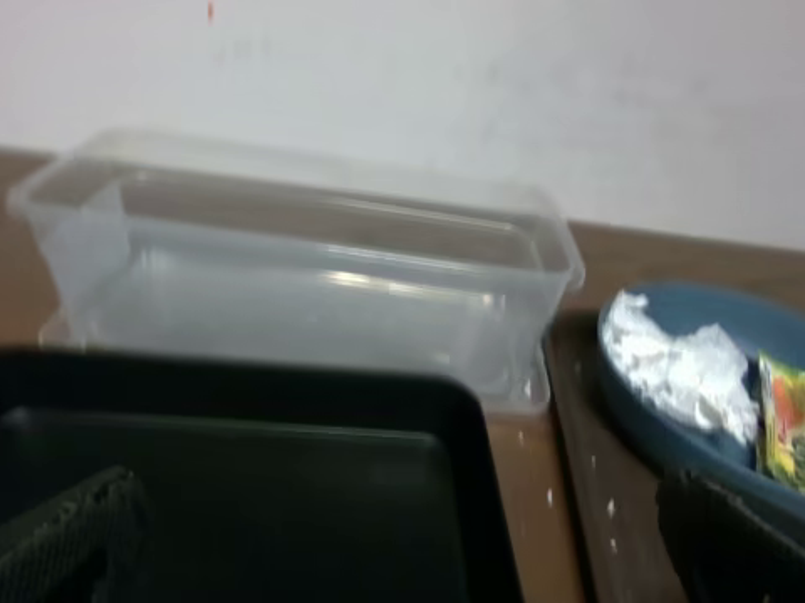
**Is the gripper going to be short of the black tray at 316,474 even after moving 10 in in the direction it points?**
no

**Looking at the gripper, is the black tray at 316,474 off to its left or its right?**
left

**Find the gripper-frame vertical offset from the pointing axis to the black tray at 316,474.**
5.4 in down

